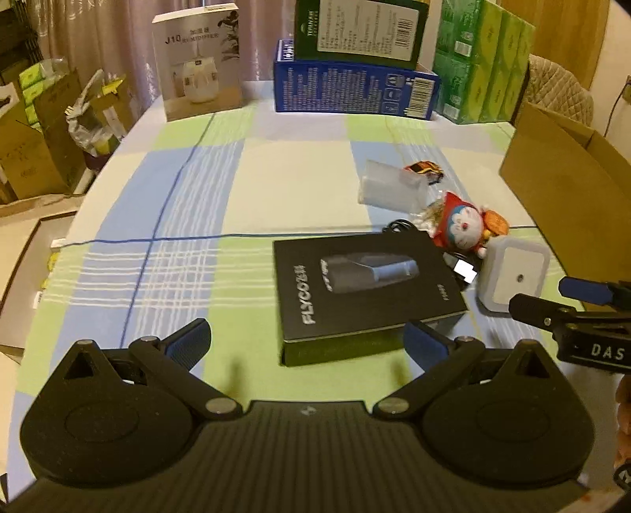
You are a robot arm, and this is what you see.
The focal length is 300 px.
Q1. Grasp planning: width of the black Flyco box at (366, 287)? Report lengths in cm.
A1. 8.7 cm.

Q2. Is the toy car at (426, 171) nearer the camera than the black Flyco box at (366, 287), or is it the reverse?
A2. The black Flyco box.

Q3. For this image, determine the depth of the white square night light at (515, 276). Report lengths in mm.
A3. 203 mm.

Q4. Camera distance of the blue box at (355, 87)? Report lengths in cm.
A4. 41.8 cm.

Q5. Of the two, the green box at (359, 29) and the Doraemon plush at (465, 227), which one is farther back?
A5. The green box.

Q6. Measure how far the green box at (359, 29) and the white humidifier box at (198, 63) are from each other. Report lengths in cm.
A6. 25.0 cm.

